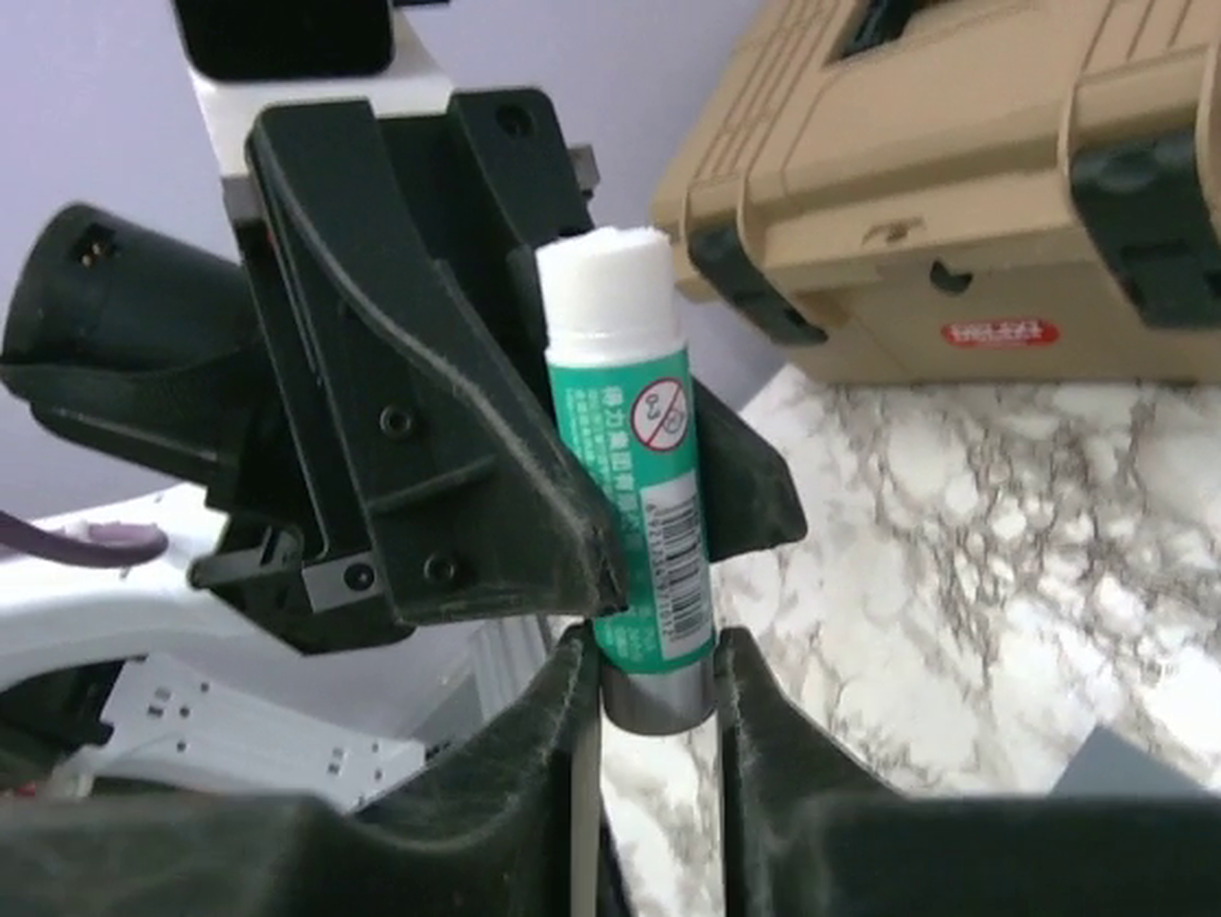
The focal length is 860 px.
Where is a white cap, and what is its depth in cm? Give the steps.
Pixel: (605, 279)
Edges: (541, 289), (672, 289)
Apparent span = 672 - 541 = 131 px
Physical span ≈ 1.7 cm
Depth = focal length · physical span / apparent span = 860 · 1.7 / 131 = 11.2 cm
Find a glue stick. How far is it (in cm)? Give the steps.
Pixel: (620, 366)
Edges: (597, 231), (675, 731)
Apparent span = √((675 - 597)² + (731 - 231)²) = 506 px
Physical span ≈ 7.2 cm
Depth = focal length · physical span / apparent span = 860 · 7.2 / 506 = 12.2 cm
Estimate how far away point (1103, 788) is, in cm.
42.7
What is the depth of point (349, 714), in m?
0.900
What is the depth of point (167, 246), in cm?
23.5
